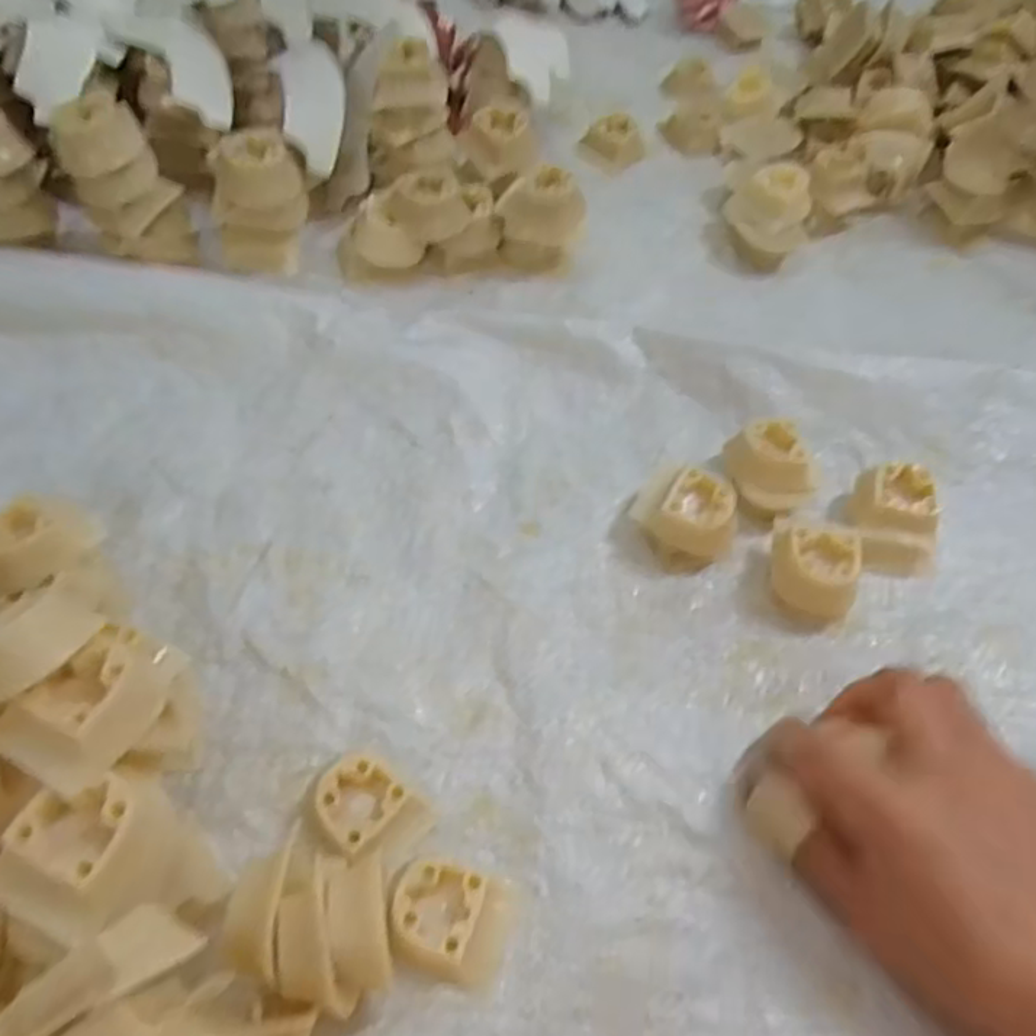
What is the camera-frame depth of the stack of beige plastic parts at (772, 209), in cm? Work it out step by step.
Edges: (767, 163), (766, 271)
True size parallel to the image plane ~ 6.9 cm
Apparent size = sqrt((767 - 766)**2 + (271 - 163)**2) = 108 px
Focal length ~ 830 px
Distance = focal length * true size / apparent size = 830 * 6.9 / 108 = 53.0 cm
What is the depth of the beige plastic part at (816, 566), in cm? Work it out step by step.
Edges: (815, 522), (815, 625)
True size parallel to the image plane ~ 4.6 cm
Apparent size = 625 - 522 = 103 px
Distance = focal length * true size / apparent size = 830 * 4.6 / 103 = 37.1 cm
